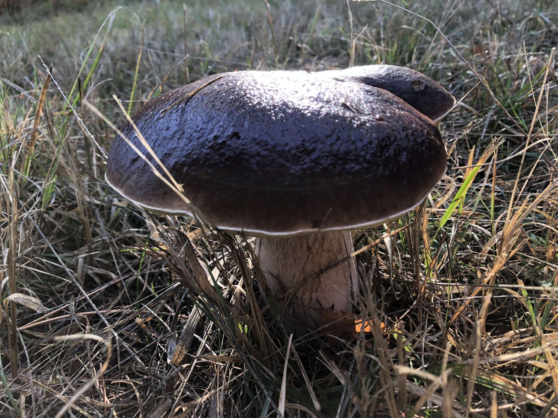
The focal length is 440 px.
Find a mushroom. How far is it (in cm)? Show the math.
Location: (292, 165)
Edge pixels: (108, 168), (446, 163)
Size in the image = √((446 − 108)² + (168 − 163)²) = 338 px
Actual size ≈ 17.5 cm
Depth = focal length × actual size / size in the image = 440 × 17.5 / 338 = 22.8 cm
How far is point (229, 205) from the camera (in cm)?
21.4
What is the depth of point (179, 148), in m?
0.232
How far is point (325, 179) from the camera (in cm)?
21.2
